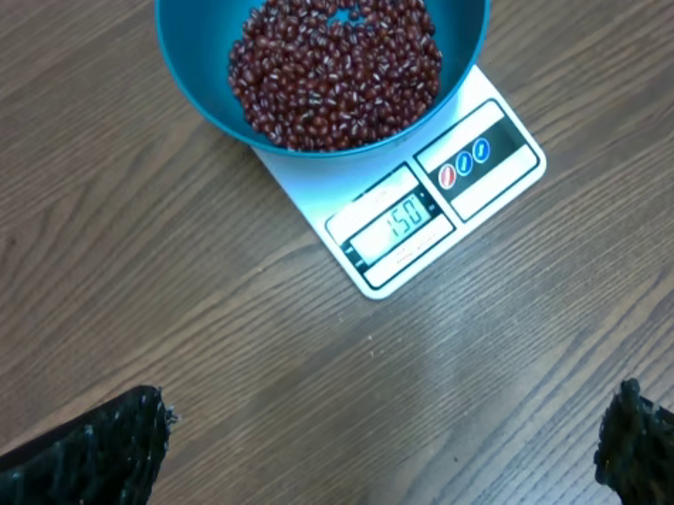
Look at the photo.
gripper-frame in-plane end effector move to the beans located at <334, 65>: Left by 3.4 centimetres, up by 5.1 centimetres
the display located at <398, 220> lateral displacement relative to the gripper: Right by 0.4 centimetres
the beans located at <334, 65> ahead of fingertips along the approach axis: 21.9 centimetres
